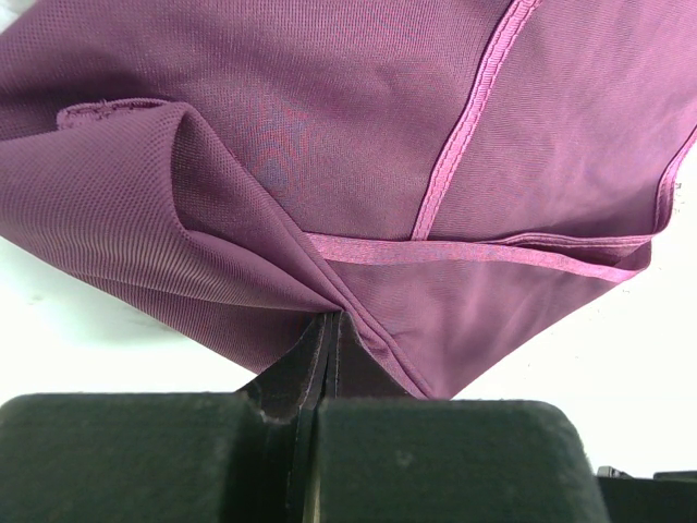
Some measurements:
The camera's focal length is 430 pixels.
### Looking at this photo, is the spot at pixel <332, 101> or the spot at pixel <472, 393> farther from where the picture was taken?
spot at pixel <472, 393>

### I need to know if the spot at pixel <492, 193> is closer than 12 centimeters to the camera.
no

### Between the spot at pixel <549, 177> and the spot at pixel <240, 137>, what's the distance in centimetres?
12.7

### Determine whether the spot at pixel <549, 177> is positioned at a distance of less than 7.7 centimeters from the camera.
no

### Quick check: how far is the spot at pixel <332, 101> from the spot at pixel <492, 193> in centimetres?
7.8

